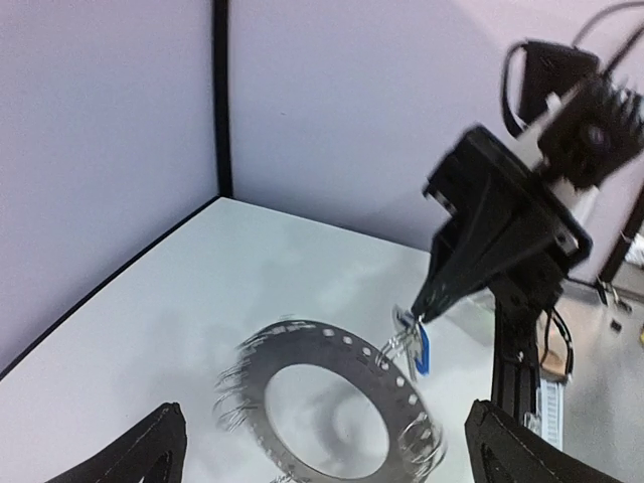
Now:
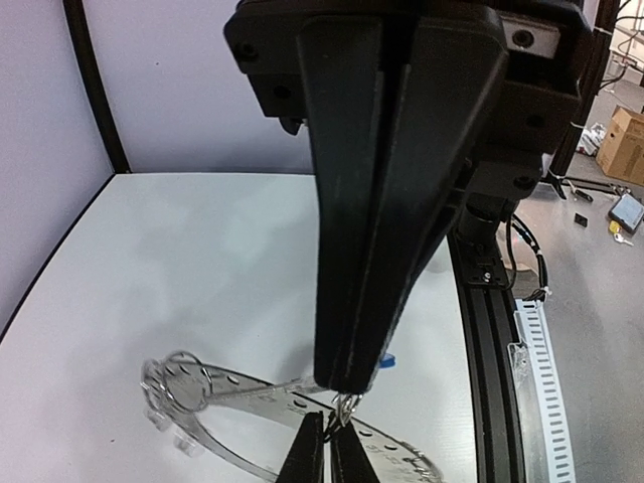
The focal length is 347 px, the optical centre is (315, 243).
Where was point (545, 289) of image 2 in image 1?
[569, 376]
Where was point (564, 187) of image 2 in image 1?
[607, 294]
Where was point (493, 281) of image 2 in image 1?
[525, 360]
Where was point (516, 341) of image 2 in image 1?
[533, 412]
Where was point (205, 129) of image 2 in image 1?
[310, 179]
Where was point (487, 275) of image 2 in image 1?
[521, 354]
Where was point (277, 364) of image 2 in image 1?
[332, 384]
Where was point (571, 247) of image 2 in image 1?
[600, 347]
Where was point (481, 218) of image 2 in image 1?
[526, 306]
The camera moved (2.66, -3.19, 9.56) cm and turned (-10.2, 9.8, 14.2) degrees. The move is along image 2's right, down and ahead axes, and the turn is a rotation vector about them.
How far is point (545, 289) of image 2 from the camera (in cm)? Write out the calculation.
Match in image 1: (569, 376)
Lens distortion: too large to triangulate
Depth ≈ 44.3 cm
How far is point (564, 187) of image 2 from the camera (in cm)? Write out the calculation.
Match in image 1: (607, 294)
Lens distortion: too large to triangulate
Depth ≈ 63.1 cm
